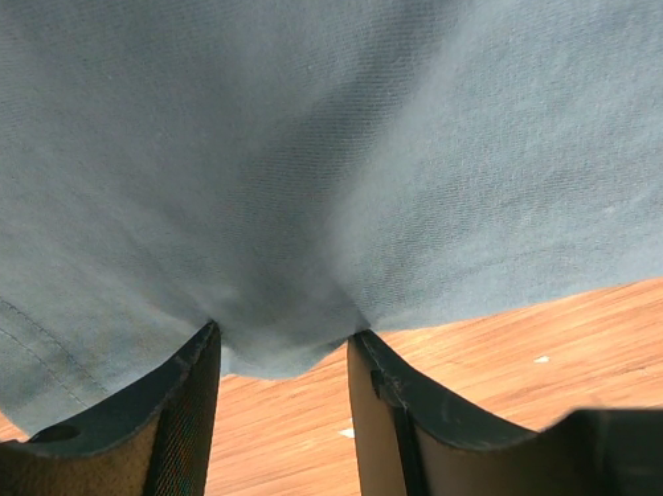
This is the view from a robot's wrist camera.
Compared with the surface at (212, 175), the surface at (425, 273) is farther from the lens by 2.3 centimetres.
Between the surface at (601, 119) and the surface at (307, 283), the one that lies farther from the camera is the surface at (307, 283).
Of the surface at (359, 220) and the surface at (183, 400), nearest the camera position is the surface at (183, 400).
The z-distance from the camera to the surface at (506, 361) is 16.8 centimetres.
